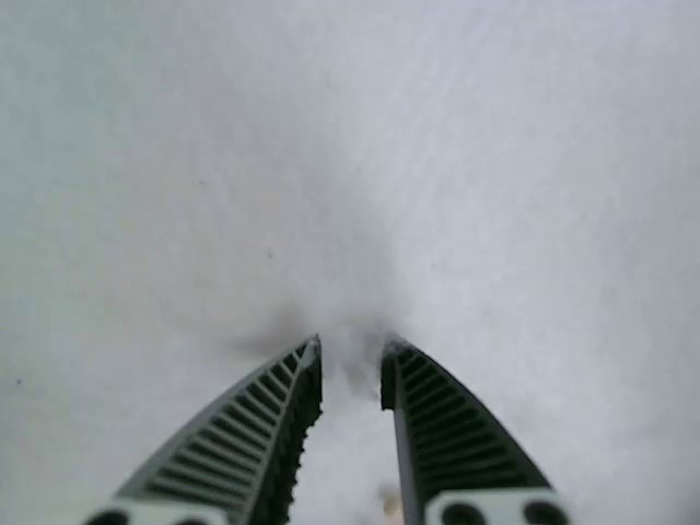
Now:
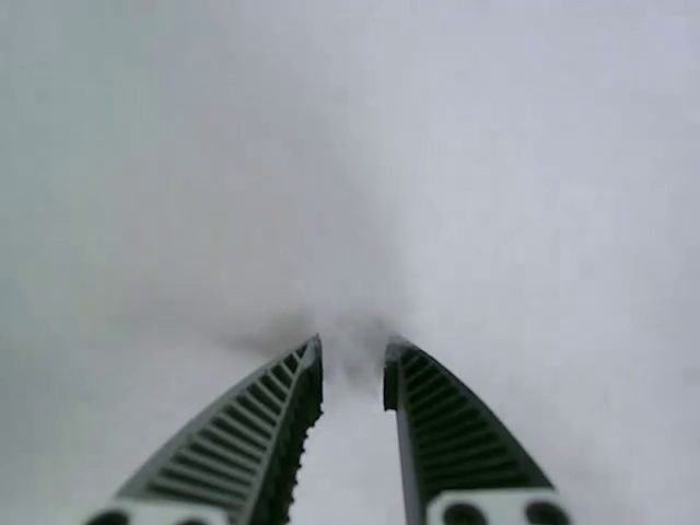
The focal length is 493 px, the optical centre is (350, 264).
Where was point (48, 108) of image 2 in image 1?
out of view
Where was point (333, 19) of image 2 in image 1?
out of view
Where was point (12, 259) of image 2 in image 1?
out of view
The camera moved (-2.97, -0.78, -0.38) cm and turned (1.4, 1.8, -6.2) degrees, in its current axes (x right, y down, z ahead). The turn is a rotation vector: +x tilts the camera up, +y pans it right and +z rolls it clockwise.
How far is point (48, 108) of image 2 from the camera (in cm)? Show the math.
Match in image 1: out of view, so can't triangulate
Depth by eye: about 13.1 cm
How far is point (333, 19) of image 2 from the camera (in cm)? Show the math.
Match in image 1: out of view, so can't triangulate
Depth by eye: about 13.2 cm
